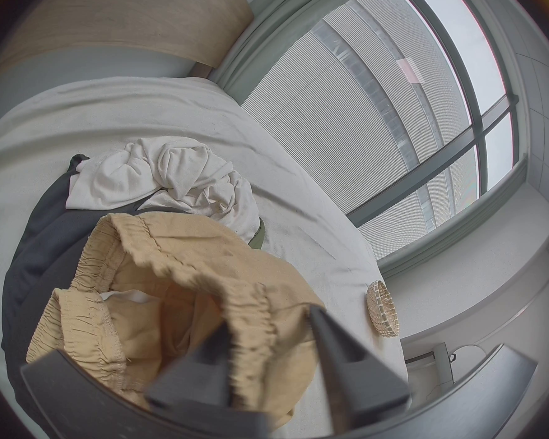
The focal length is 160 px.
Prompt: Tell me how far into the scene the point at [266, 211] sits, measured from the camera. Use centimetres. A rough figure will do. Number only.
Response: 43

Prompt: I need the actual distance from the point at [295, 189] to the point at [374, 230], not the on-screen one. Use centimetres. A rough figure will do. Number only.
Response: 119

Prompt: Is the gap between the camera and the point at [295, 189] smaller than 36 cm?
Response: No.

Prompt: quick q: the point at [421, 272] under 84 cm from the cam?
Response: No.

